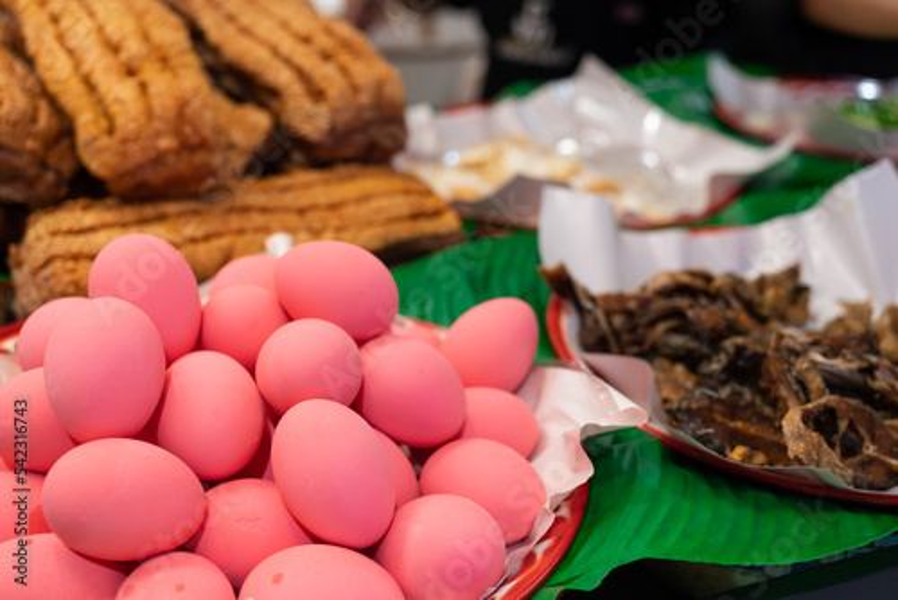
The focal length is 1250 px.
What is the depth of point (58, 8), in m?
0.65
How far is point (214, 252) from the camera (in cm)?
63.4
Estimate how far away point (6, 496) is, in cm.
46.2
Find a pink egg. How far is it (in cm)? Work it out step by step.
Position in the image: (123, 500)
Opposite edges: (44, 494), (205, 505)
Size in the image = √((205 − 44)² + (505 − 494)²) = 161 px
Actual size ≈ 5.7 cm
Depth = focal length × actual size ÷ size in the image = 1250 × 5.7 ÷ 161 = 44.3 cm
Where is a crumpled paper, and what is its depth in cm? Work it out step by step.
Position in the image: (604, 144)
Opposite edges: (410, 130), (780, 158)
Size in the image = √((780 − 410)² + (158 − 130)²) = 371 px
Actual size ≈ 26.7 cm
Depth = focal length × actual size ÷ size in the image = 1250 × 26.7 ÷ 371 = 90.0 cm
